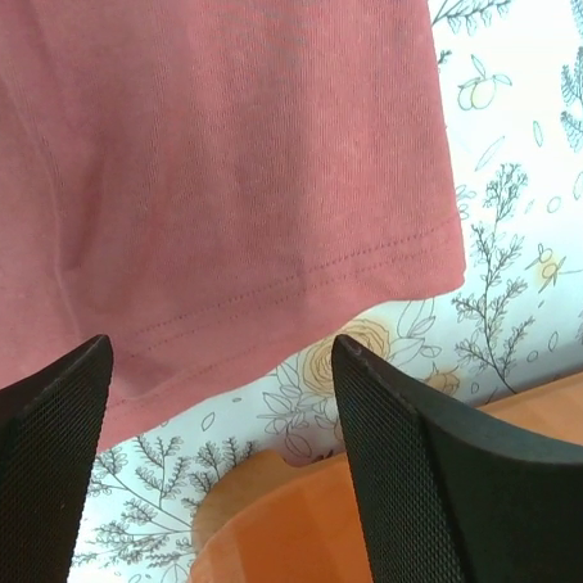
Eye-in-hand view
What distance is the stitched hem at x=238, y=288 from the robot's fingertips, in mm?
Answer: About 31 mm straight-line.
